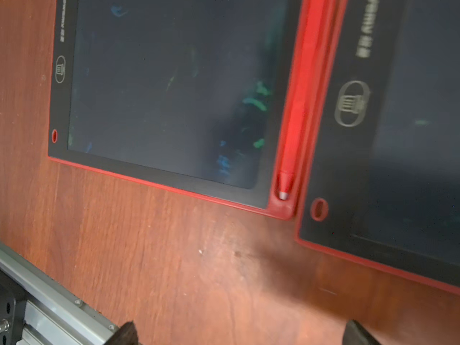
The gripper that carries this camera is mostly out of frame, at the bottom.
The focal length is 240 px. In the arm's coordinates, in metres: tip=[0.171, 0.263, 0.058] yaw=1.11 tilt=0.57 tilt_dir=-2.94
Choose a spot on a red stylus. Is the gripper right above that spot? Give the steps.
Red stylus: pixel (301, 100)
Where the gripper would land: (276, 290)
Error right in the picture ≈ 0.013 m
Error up in the picture ≈ 0.099 m
Picture right, in the arm's axes = (cos(yaw), sin(yaw)) = (cos(1.11), sin(1.11)) = (0.445, 0.896)
Picture up, in the arm's axes = (-sin(yaw), cos(yaw)) = (-0.896, 0.445)
Move = error right × picture right + error up × picture up = 0.013 × (0.445, 0.896) + 0.099 × (-0.896, 0.445) = (-0.083, 0.056) m
Goal = tip + move = (0.171, 0.263) + (-0.083, 0.056) = (0.088, 0.319) m
Length of the move = √((-0.083)² + 0.056²) = 0.100 m
Lined up (within 0.02 m)? 0.100 ≥ 0.02, so no
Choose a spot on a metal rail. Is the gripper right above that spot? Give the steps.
Metal rail: pixel (57, 323)
Where the gripper would land: (276, 290)
Error right in the picture ≈ -0.208 m
Error up in the picture ≈ -0.062 m
Picture right, in the arm's axes = (cos(yaw), sin(yaw)) = (cos(1.11), sin(1.11)) = (0.445, 0.896)
Picture up, in the arm's axes = (-sin(yaw), cos(yaw)) = (-0.896, 0.445)
Move = error right × picture right + error up × picture up = -0.208 × (0.445, 0.896) + (-0.062) × (-0.896, 0.445) = (-0.037, -0.214) m
Goal = tip + move = (0.171, 0.263) + (-0.037, -0.214) = (0.134, 0.049) m
Length of the move = √((-0.037)² + (-0.214)²) = 0.217 m
Lined up (within 0.02 m)? 0.217 ≥ 0.02, so no
